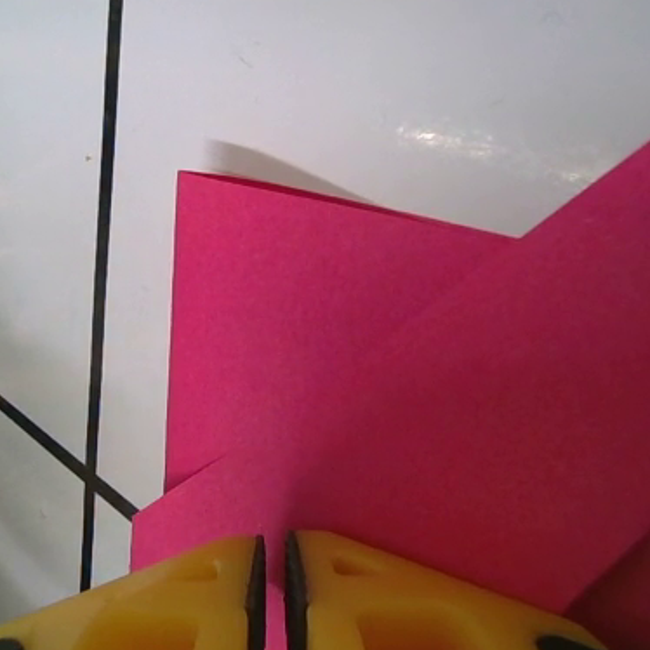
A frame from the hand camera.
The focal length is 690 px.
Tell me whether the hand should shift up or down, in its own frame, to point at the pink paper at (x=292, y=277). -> up
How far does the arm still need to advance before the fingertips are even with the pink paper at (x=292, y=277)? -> 0.4 inches
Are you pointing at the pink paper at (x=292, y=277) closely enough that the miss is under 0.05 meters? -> yes
